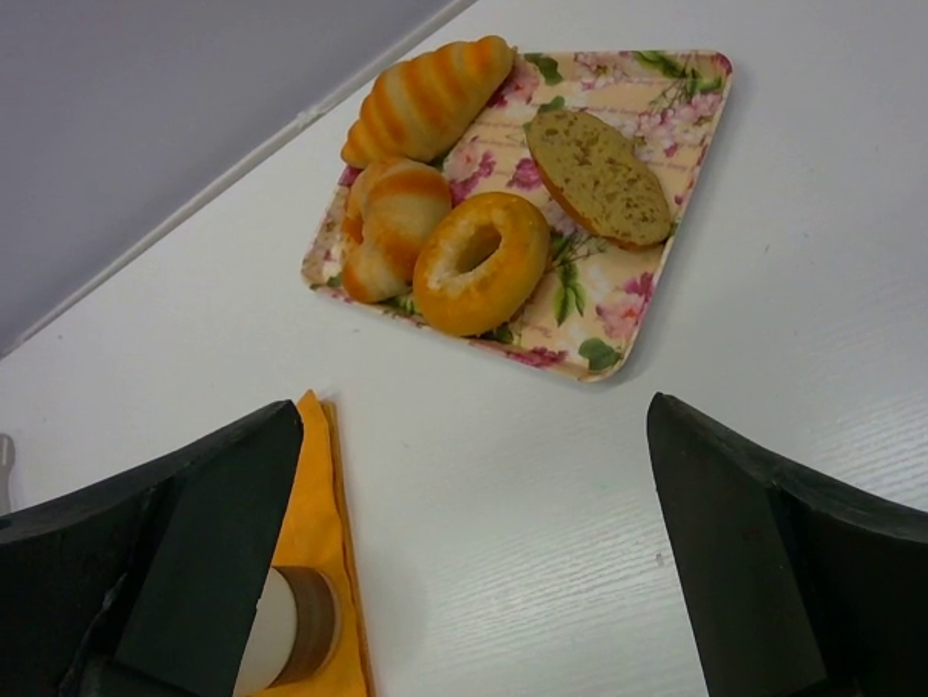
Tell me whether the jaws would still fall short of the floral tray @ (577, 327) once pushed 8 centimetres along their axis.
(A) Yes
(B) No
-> (A) Yes
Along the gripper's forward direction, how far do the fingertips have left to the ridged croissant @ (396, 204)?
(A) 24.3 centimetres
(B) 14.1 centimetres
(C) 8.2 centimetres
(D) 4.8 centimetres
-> (A) 24.3 centimetres
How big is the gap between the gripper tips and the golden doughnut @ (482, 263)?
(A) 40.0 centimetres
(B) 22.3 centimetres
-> (B) 22.3 centimetres
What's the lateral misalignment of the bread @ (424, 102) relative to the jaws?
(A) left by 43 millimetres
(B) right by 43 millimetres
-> (A) left by 43 millimetres
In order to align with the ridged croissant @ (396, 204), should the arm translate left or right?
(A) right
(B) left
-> (B) left
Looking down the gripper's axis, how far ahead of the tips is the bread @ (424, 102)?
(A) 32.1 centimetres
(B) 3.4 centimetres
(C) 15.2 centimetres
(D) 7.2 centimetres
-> (A) 32.1 centimetres
